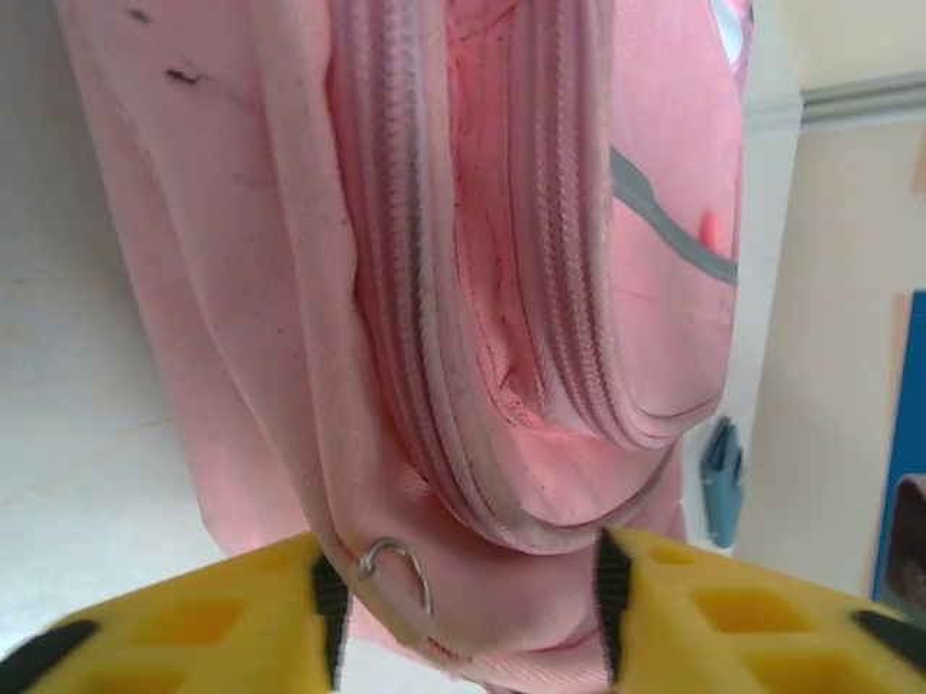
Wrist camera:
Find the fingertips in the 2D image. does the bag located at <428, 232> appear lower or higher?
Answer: Higher.
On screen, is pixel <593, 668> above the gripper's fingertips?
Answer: No.
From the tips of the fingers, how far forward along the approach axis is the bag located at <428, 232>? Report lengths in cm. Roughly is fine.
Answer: 1cm.
